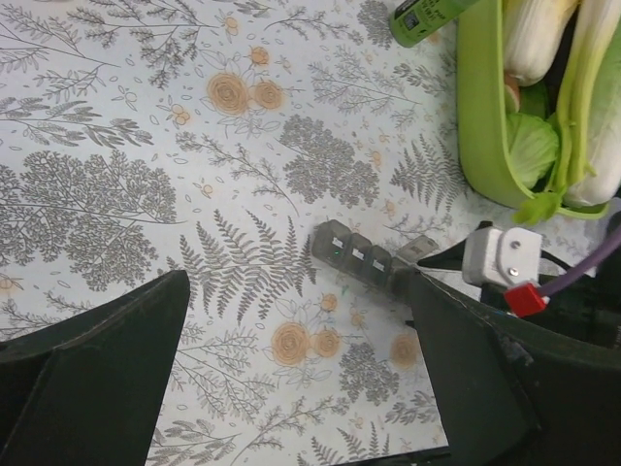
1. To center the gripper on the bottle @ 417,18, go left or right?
right
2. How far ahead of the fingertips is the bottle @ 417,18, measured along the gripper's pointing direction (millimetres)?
392 mm
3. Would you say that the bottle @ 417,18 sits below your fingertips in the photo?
no
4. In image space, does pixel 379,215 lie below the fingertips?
no
